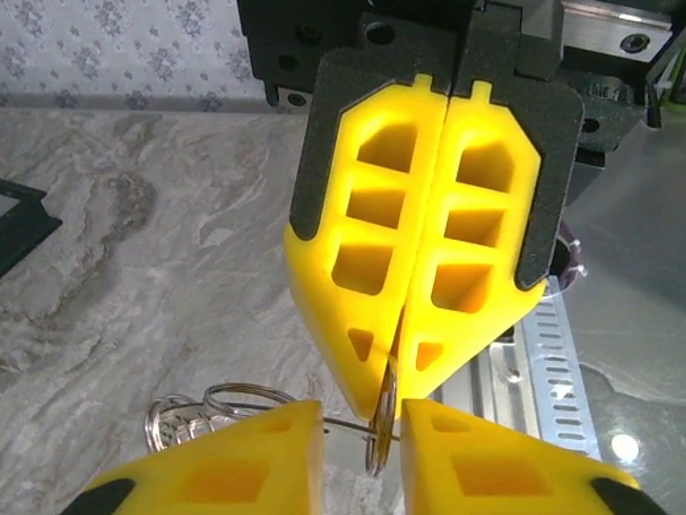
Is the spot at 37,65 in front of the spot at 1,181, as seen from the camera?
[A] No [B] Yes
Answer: [A] No
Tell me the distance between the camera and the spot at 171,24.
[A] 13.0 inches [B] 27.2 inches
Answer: [B] 27.2 inches
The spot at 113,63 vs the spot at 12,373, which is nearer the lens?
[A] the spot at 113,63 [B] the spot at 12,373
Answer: [B] the spot at 12,373
